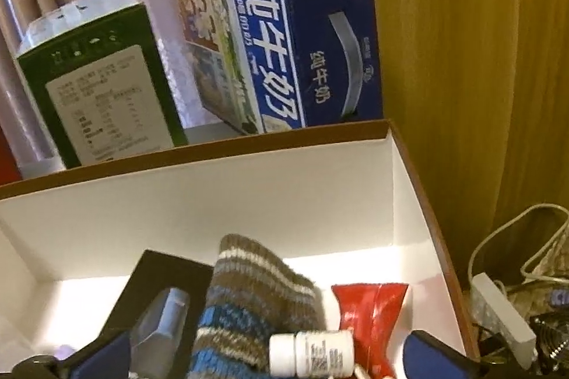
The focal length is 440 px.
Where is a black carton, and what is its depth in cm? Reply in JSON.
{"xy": [152, 322], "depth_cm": 26.1}
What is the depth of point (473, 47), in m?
0.49
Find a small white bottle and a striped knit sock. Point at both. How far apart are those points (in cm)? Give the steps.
Small white bottle: pixel (312, 354), depth ≈ 23.5 cm
Striped knit sock: pixel (245, 340), depth ≈ 23.9 cm
Offset in the image plane ≈ 3.8 cm
Depth offset = 23.9 - 23.5 = 0.4 cm
Straight-line distance = √(offset in the image plane² + depth offset²) = √(3.8² + 0.4²) = 3.8 cm
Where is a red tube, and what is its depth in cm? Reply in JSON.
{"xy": [371, 316], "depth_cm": 26.2}
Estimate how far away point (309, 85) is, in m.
0.35
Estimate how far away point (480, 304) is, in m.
0.58
